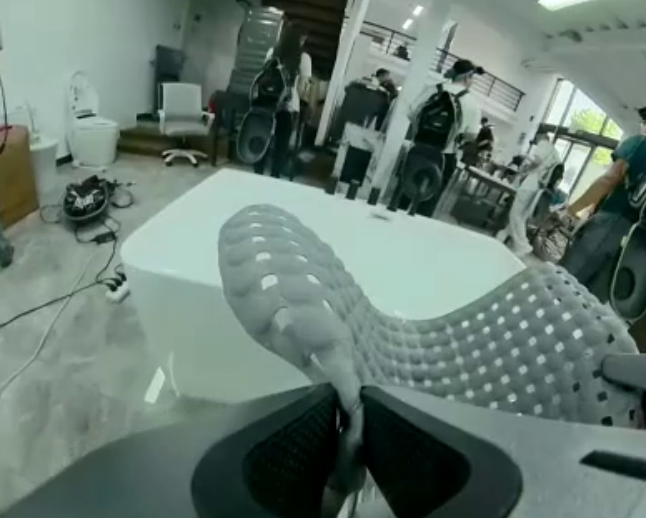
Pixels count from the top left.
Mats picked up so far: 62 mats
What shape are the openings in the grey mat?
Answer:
The openings in the mat are small and roughly square.
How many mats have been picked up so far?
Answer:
62 mats
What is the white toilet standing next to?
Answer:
The white toilet is standing next to the wall on the left side of the room.
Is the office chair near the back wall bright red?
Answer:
No, it's white or light grey.
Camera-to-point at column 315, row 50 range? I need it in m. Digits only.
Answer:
3.39
